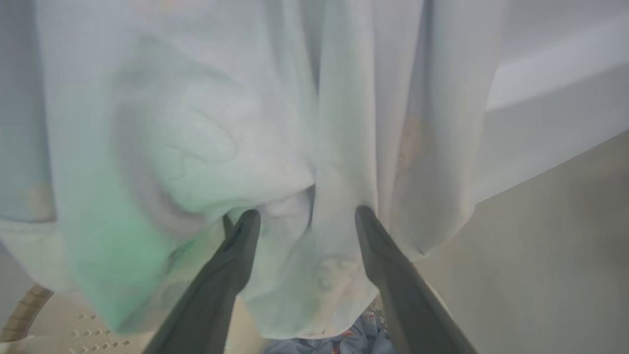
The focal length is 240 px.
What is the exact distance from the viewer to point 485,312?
0.347m

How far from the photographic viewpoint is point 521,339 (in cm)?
34.1

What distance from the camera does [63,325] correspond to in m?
0.151

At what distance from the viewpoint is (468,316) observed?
0.337m

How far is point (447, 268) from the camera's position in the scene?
0.363 metres

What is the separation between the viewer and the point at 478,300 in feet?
1.156

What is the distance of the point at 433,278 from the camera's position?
1.148 ft

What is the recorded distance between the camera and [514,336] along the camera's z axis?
0.340 m
